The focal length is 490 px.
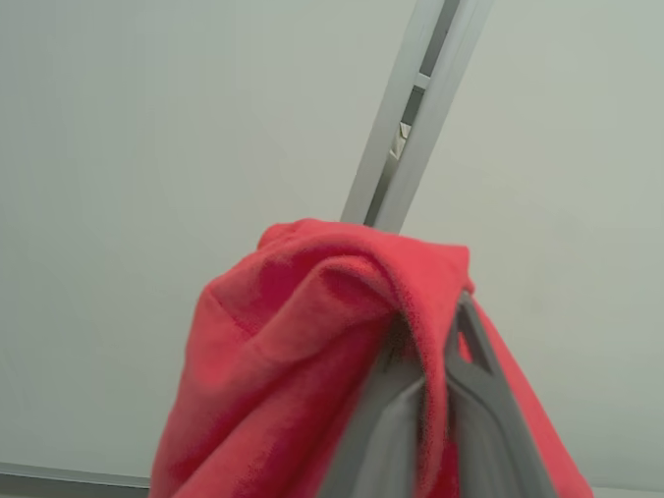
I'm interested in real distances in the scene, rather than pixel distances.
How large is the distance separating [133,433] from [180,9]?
1.863ft

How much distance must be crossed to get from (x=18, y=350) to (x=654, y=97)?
0.927 meters

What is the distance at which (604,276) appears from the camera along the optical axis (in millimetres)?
720

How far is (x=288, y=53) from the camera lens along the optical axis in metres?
0.585

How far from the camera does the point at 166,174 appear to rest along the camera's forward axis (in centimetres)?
62.0

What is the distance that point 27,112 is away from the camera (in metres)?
0.581

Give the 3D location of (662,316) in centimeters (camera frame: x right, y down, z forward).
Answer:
(58.0, 12.0, 75.7)

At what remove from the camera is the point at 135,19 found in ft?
1.826

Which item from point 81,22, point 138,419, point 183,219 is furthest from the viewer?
point 138,419

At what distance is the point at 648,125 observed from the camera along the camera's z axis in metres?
0.640

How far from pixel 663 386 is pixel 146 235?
2.987 feet

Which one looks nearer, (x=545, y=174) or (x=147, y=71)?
(x=147, y=71)

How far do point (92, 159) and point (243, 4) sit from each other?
0.809 feet

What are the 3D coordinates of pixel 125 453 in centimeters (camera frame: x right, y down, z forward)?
(-29.5, 29.7, 74.8)

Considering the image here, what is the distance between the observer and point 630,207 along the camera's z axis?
683 millimetres

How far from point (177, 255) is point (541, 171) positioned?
0.508 m

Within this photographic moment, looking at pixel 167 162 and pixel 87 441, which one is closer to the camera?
pixel 167 162

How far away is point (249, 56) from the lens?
0.582 m

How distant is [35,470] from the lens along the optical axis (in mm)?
793

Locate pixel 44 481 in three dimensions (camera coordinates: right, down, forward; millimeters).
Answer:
(-428, 352, 789)

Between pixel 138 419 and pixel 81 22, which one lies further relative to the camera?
pixel 138 419

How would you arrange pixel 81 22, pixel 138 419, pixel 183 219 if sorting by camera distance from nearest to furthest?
pixel 81 22, pixel 183 219, pixel 138 419

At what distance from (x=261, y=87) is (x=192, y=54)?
0.081 metres
